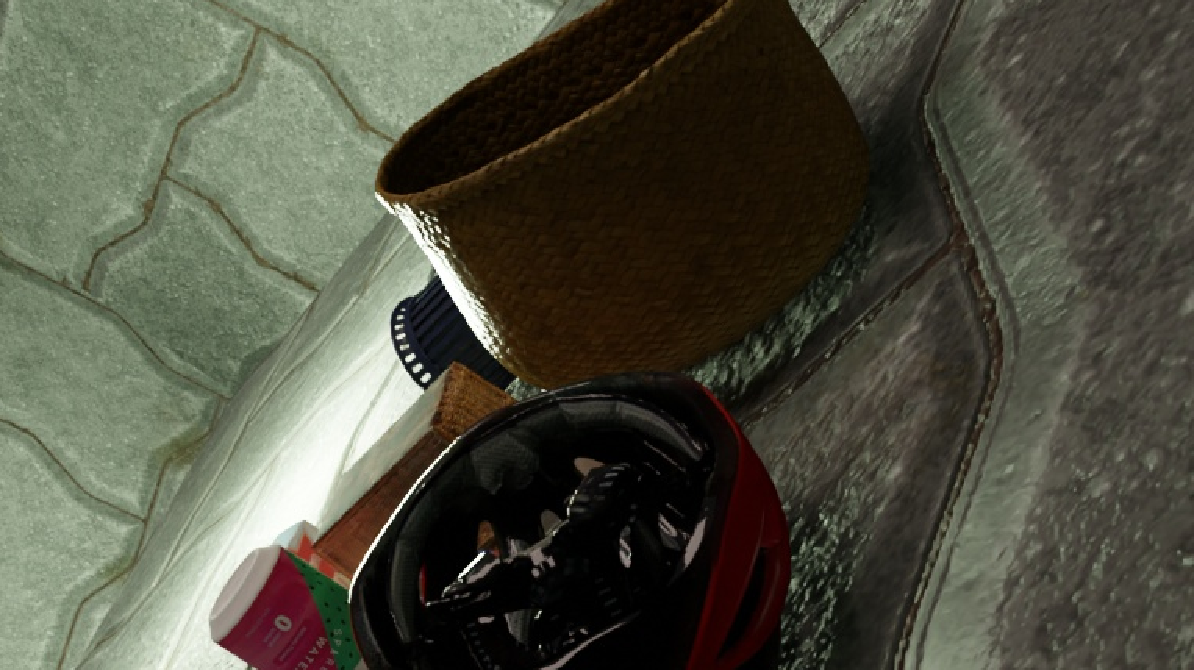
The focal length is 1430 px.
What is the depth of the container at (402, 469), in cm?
119.0
